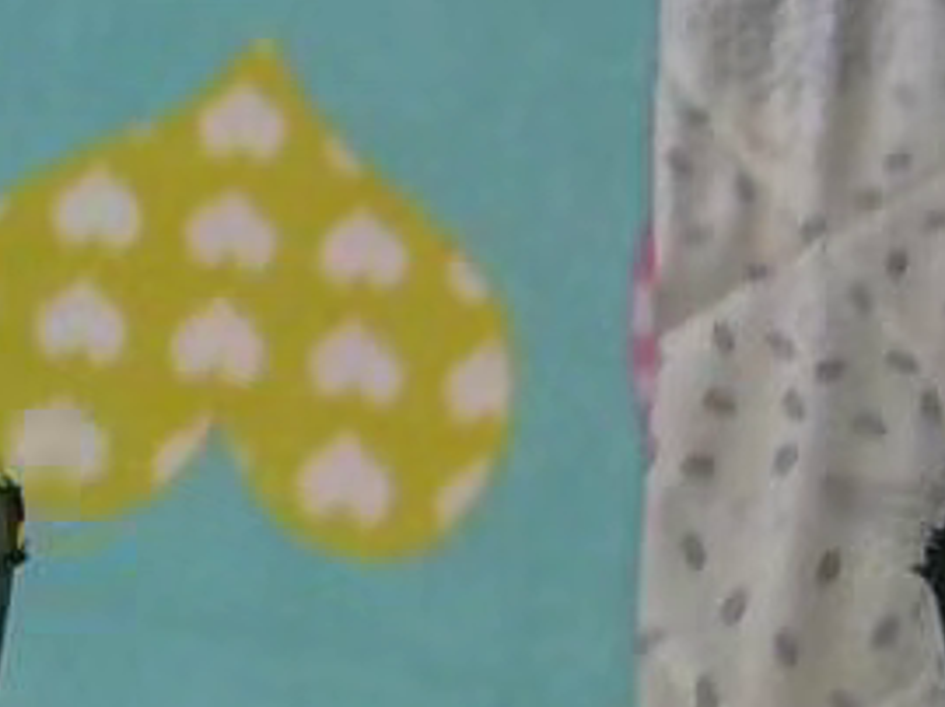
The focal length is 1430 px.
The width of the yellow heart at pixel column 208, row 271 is 12.2 centimetres.
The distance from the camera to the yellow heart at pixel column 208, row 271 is 32.8 centimetres.
